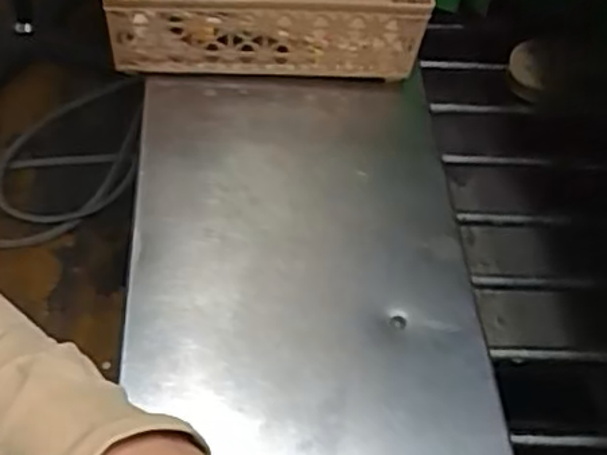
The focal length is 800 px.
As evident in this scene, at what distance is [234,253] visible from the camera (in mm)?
548

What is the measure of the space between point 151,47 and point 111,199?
3.183 ft

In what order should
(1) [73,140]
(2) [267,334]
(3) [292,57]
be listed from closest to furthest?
(2) [267,334] → (3) [292,57] → (1) [73,140]

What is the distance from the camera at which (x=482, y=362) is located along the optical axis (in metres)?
0.529

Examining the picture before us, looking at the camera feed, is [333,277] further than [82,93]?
No

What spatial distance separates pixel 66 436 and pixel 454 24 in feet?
2.217

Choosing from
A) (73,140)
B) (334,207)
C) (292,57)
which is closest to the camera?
(334,207)

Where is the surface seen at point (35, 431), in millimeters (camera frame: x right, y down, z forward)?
(-79, 60, 229)

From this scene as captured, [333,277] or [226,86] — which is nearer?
[333,277]

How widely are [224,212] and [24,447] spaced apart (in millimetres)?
353

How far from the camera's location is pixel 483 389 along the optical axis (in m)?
0.521

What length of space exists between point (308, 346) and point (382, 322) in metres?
0.055

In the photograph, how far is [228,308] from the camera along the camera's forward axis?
20.48 inches

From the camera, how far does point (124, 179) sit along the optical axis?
163.5 cm

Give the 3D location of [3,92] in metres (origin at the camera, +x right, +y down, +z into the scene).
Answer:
(-0.681, -0.307, 1.758)

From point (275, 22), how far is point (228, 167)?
131mm

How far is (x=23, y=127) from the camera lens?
5.736 feet

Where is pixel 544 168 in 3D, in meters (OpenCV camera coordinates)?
(0.205, -0.050, 0.705)

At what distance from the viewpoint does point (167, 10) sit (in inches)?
24.59

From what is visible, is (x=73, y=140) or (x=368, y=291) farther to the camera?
(x=73, y=140)

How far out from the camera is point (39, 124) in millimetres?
1750

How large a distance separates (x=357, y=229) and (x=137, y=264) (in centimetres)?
16.0

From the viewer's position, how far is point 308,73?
2.242ft
